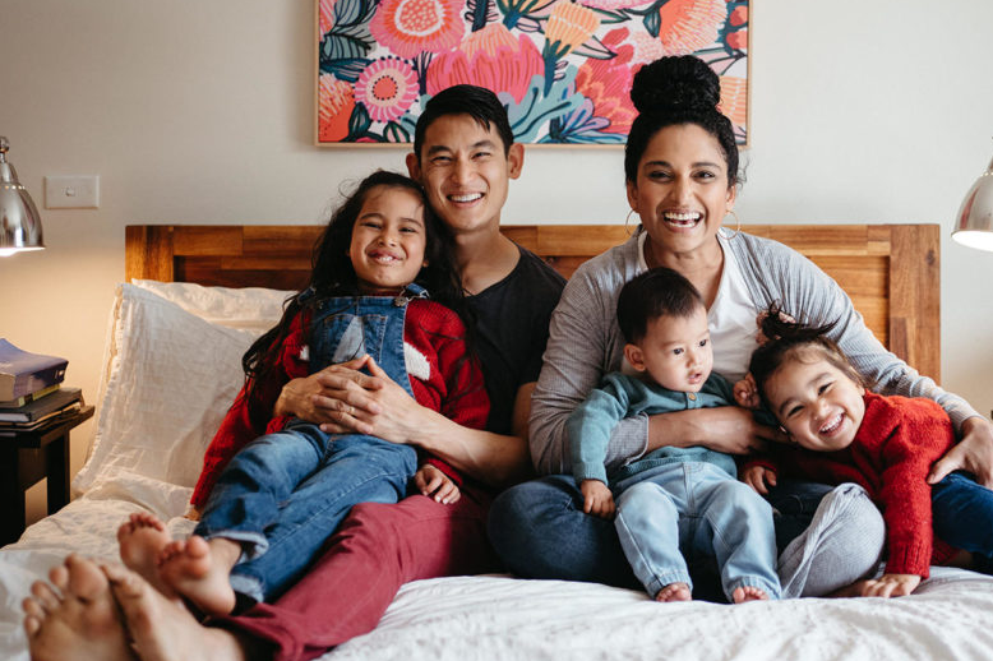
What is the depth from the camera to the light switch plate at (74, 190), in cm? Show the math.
Edges: (43, 193), (99, 192)
Real size across the line of sight ≈ 15.4 cm
Size in the image = √((99 - 43)² + (193 - 192)²) = 56 px
Focal length ≈ 860 px
Distance = focal length · real size / size in the image = 860 · 15.4 / 56 = 236.5 cm
